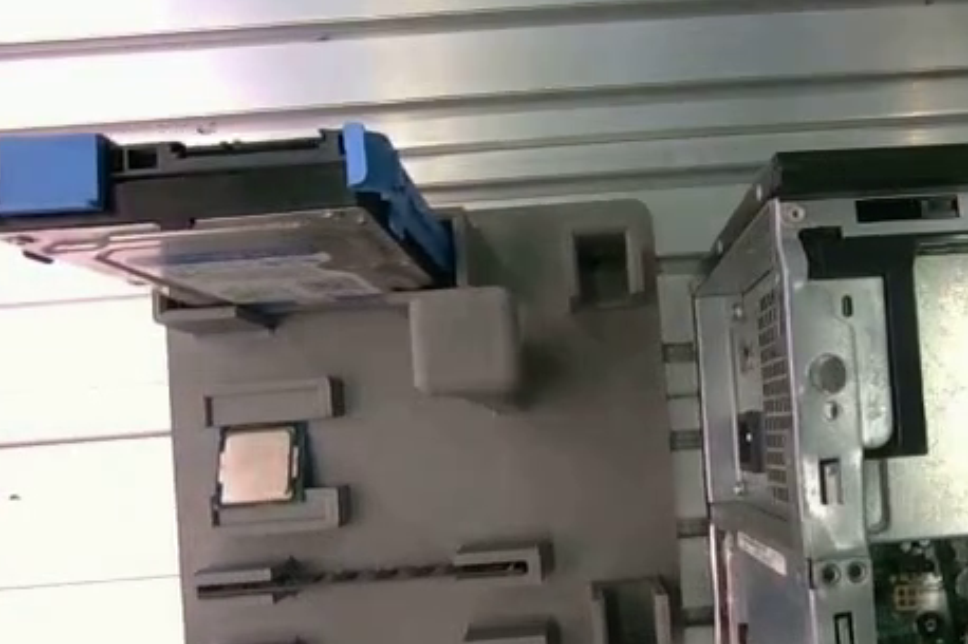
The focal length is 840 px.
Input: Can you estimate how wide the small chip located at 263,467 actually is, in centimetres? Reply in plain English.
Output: The small chip located at 263,467 measures 3.5 centimetres across.
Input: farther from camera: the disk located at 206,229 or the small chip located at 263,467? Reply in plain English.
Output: Between the disk located at 206,229 and the small chip located at 263,467, the more distant from the lens is the small chip.
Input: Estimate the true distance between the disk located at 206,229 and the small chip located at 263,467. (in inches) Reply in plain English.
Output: As the crow flies, the disk located at 206,229 to the small chip located at 263,467 is 6.1 inches.
